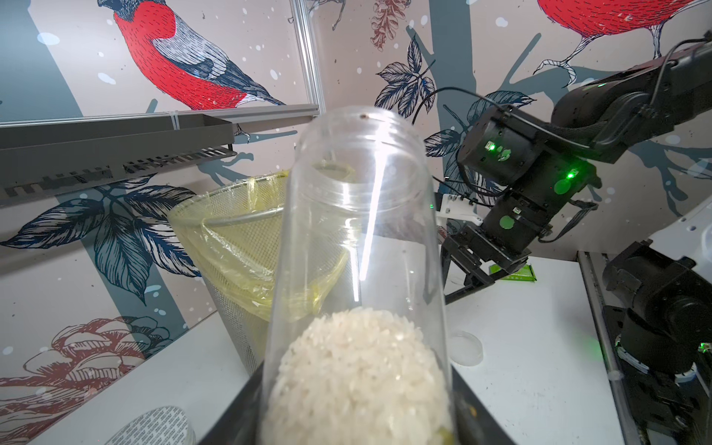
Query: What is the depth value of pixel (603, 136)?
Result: 224 mm.
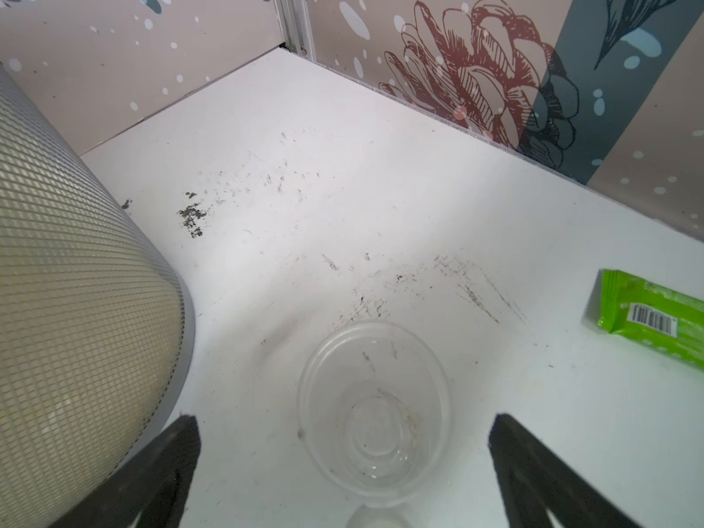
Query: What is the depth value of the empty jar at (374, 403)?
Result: 206 mm.
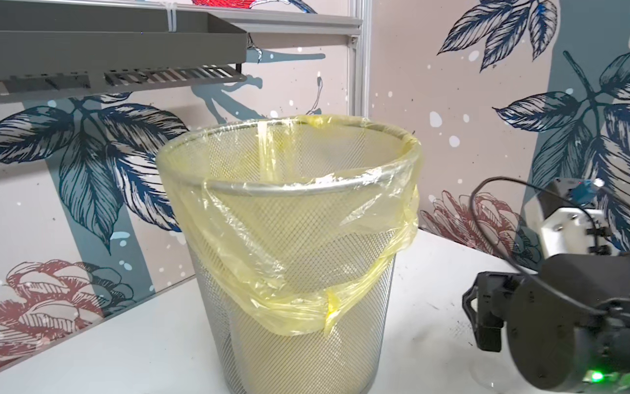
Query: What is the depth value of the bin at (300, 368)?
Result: 321 mm.
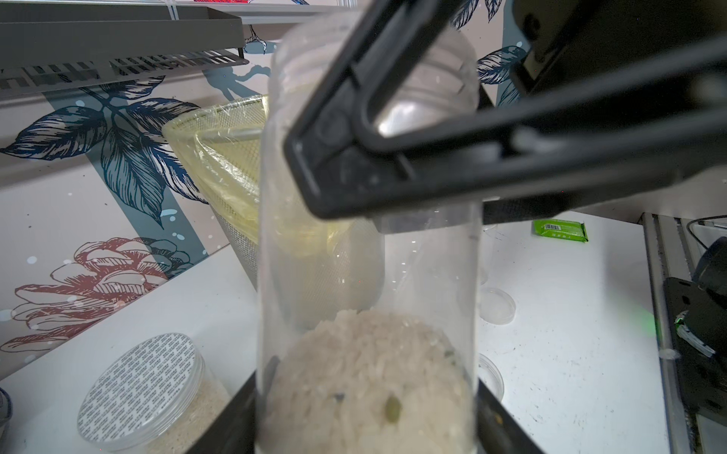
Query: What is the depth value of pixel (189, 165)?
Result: 232 mm.
